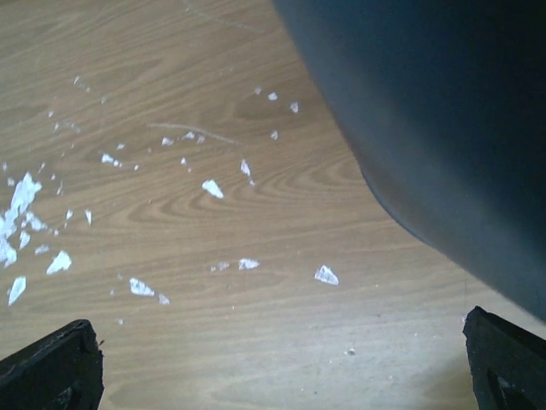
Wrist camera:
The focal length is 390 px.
Point (x=195, y=24) closer than 810 millimetres to the lens? Answer yes or no. -> Yes.
How much extra distance from the camera does point (x=164, y=108) have compared with point (x=375, y=369)? No need to be exact. -> 56 millimetres.
Estimate the camera's range to point (x=143, y=186). No need to be exact. -> 353 millimetres.
Estimate the distance from the camera to point (x=253, y=91). No need to be exact. -> 318 millimetres.
In this photo, does point (x=208, y=404) lie less than 520 millimetres from the point the shot was taken from? Answer yes or no. -> Yes.
What's the depth to point (x=105, y=300)? No need to be exact. -> 370 millimetres.
